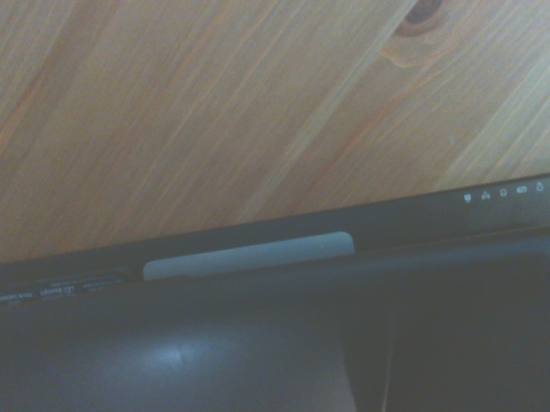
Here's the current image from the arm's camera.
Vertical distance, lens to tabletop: 20.3 cm
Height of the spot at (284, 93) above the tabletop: 0.0 cm
